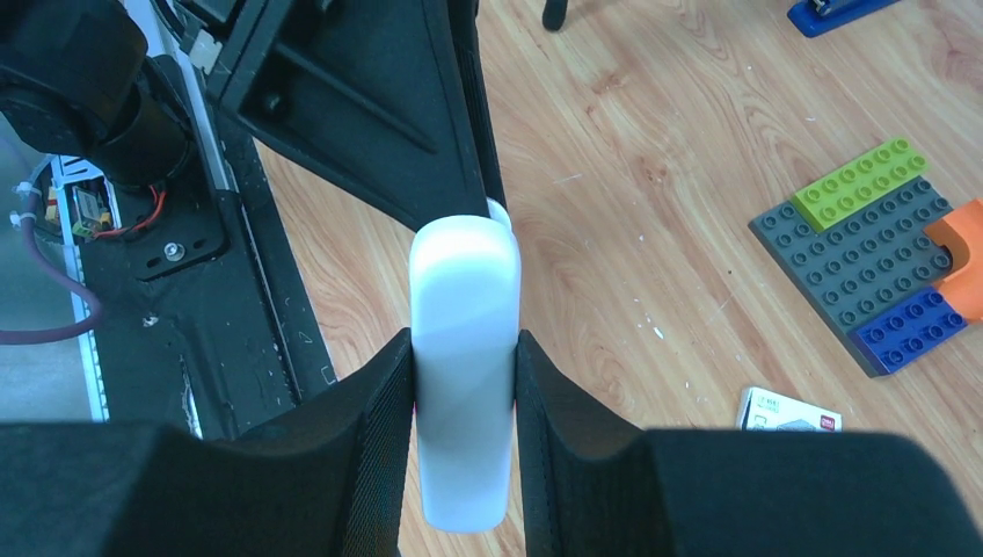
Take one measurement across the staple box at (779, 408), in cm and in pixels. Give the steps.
Actual size ≈ 5.2 cm
Edges: (739, 408), (827, 410)
Size in the image = √((827 − 739)² + (410 − 408)²) = 88 px
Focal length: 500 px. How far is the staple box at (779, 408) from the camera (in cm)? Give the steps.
Distance = focal length × actual size ÷ size in the image = 500 × 5.2 ÷ 88 = 29.5 cm
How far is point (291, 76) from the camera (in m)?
0.138
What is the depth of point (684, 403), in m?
0.323
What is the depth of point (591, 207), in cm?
37.2
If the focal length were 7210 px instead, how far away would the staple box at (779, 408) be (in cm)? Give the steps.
Distance = focal length × actual size ÷ size in the image = 7210 × 5.2 ÷ 88 = 426.0 cm
